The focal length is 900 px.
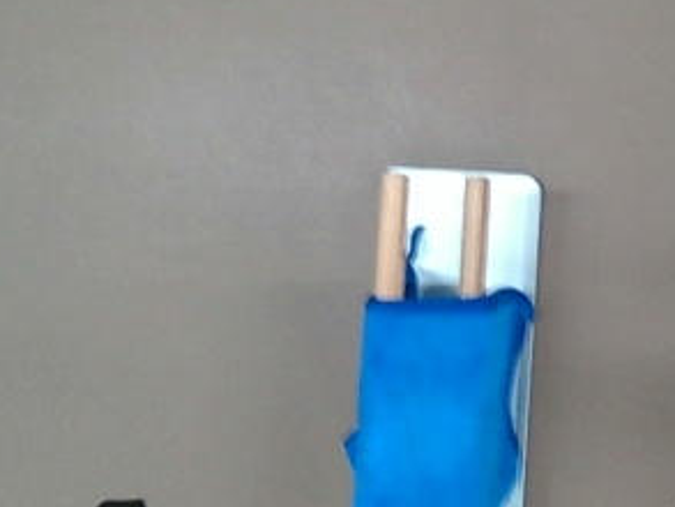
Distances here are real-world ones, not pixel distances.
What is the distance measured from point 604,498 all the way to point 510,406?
113 mm

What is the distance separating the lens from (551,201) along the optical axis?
22.56 inches

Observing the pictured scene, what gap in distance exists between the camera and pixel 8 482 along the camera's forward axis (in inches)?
27.44

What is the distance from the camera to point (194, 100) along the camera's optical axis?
63.7 centimetres

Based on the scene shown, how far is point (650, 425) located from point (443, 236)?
0.184m

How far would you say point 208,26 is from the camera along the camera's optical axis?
630mm

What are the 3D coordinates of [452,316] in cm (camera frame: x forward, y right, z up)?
(47.9, 6.3, -3.4)

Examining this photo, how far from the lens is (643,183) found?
1.822 feet

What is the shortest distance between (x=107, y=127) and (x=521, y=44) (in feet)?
0.974

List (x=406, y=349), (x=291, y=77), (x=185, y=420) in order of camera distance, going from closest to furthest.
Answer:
(x=406, y=349) → (x=291, y=77) → (x=185, y=420)

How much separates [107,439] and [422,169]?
300 millimetres

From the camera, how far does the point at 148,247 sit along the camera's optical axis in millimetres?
654

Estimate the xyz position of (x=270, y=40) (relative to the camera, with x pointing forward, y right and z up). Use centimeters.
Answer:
(61.8, -4.4, 14.6)

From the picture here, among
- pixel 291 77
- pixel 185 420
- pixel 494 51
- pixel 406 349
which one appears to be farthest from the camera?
pixel 185 420

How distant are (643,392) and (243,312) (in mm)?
278

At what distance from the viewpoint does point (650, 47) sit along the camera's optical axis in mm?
547

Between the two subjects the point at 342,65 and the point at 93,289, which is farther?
the point at 93,289

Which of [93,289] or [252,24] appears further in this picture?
[93,289]

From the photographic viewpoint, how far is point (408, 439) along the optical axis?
1.588ft

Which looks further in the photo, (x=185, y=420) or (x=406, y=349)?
(x=185, y=420)

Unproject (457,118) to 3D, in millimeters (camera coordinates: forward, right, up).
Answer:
(587, 80, 90)

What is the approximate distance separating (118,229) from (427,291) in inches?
8.89

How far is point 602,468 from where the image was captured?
0.576 metres
